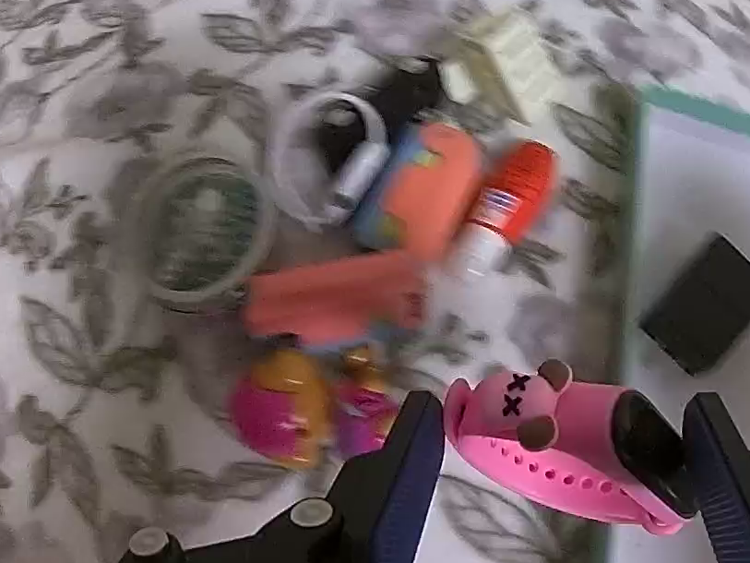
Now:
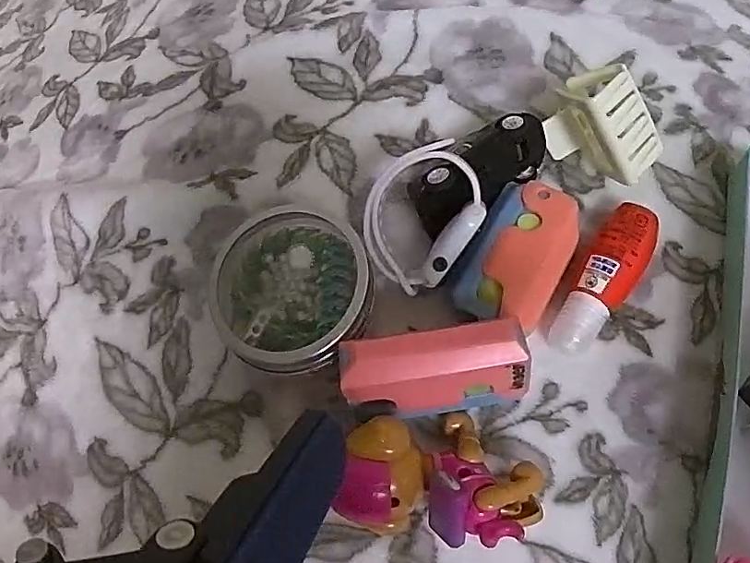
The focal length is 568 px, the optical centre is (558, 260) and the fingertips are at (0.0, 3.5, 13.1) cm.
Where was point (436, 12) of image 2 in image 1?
out of view
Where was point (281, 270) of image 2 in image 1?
[191, 213]
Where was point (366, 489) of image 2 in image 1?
[270, 420]
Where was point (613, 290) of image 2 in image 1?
[511, 224]
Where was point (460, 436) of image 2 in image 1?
[364, 367]
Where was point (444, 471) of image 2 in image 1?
[346, 401]
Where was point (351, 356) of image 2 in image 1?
[255, 291]
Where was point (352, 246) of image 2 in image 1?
[260, 189]
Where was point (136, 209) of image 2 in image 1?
[58, 168]
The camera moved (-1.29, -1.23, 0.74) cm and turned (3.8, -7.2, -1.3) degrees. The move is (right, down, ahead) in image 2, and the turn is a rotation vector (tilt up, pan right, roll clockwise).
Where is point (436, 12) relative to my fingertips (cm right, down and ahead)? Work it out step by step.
In image 1: out of view, so can't triangulate
Depth by eye ≈ 30.7 cm
Right of the camera ≈ -7.2 cm
Down from the camera ≈ -14.6 cm
From the fingertips = (right, down, depth) - fingertips = (-7.2, -14.6, 30.7) - (0.0, 3.5, 13.1) = (-7.2, -18.1, 17.6) cm
Between the fingers? no
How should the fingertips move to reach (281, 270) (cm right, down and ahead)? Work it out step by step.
In image 1: (191, 213)
Lens distortion: too large to triangulate
Depth by eye ≈ 20.9 cm
Right of the camera ≈ -11.1 cm
Down from the camera ≈ 0.4 cm
From the fingertips = (right, down, depth) - fingertips = (-11.1, 0.4, 20.9) - (0.0, 3.5, 13.1) = (-11.1, -3.1, 7.8) cm
Between the fingers? no
